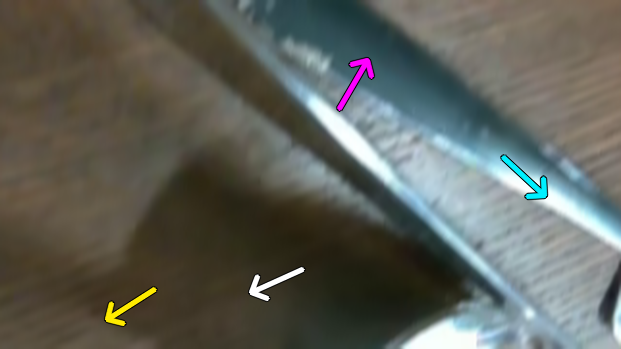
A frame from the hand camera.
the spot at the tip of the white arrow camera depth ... 91mm
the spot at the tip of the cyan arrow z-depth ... 108mm
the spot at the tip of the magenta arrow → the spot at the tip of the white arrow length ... 36mm
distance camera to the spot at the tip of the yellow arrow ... 83mm
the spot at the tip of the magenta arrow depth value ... 83mm
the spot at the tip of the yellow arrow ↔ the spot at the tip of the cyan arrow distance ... 73mm
